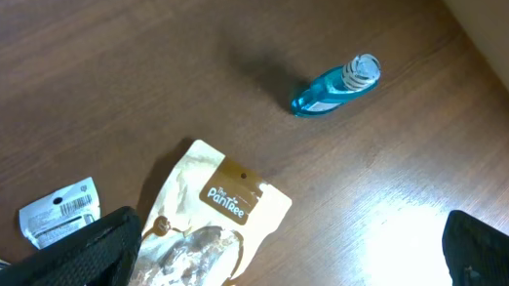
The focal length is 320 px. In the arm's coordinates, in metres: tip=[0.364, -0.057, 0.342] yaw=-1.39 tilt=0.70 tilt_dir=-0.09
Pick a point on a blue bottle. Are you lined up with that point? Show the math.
Blue bottle: at (348, 80)
Where the gripper would land if it went straight down: (235, 195)
Offset right in the picture: about 0.104 m
Offset up in the picture: about 0.118 m
Picture right, in the arm's axes = (cos(yaw), sin(yaw)) = (cos(-1.39), sin(-1.39)) = (0.180, -0.984)
Picture up, in the arm's axes = (-sin(yaw), cos(yaw)) = (0.984, 0.180)
Move = offset right * picture right + offset up * picture up = 0.104 * (0.180, -0.984) + 0.118 * (0.984, 0.180) = (0.135, -0.081) m
Target = tip + move = (0.364, -0.057) + (0.135, -0.081) = (0.499, -0.138) m
Distance to move = sqrt(0.135^2 + (-0.081)^2) = 0.157 m
Lined up (within 0.02 m)? 0.157 >= 0.02, so no
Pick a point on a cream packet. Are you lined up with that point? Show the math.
Cream packet: at (218, 209)
Where the gripper would land if it went straight down: (235, 195)
Offset right in the picture: about -0.019 m
Offset up in the picture: about -0.017 m
Picture right, in the arm's axes = (cos(yaw), sin(yaw)) = (cos(-1.39), sin(-1.39)) = (0.180, -0.984)
Picture up, in the arm's axes = (-sin(yaw), cos(yaw)) = (0.984, 0.180)
Move = offset right * picture right + offset up * picture up = -0.019 * (0.180, -0.984) + (-0.017) * (0.984, 0.180) = (-0.020, 0.016) m
Target = tip + move = (0.364, -0.057) + (-0.020, 0.016) = (0.344, -0.041) m
Distance to move = sqrt((-0.020)^2 + 0.016^2) = 0.026 m
Lined up (within 0.02 m)? 0.026 >= 0.02, so no
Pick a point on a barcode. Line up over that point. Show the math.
Barcode: at (84, 201)
Where the gripper would land if it went straight down: (235, 195)
Offset right in the picture: about -0.179 m
Offset up in the picture: about -0.009 m
Picture right, in the arm's axes = (cos(yaw), sin(yaw)) = (cos(-1.39), sin(-1.39)) = (0.180, -0.984)
Picture up, in the arm's axes = (-sin(yaw), cos(yaw)) = (0.984, 0.180)
Move = offset right * picture right + offset up * picture up = -0.179 * (0.180, -0.984) + (-0.009) * (0.984, 0.180) = (-0.041, 0.175) m
Target = tip + move = (0.364, -0.057) + (-0.041, 0.175) = (0.323, 0.118) m
Distance to move = sqrt((-0.041)^2 + 0.175^2) = 0.180 m
Lined up before the move (within 0.02 m)? 0.180 >= 0.02, so no
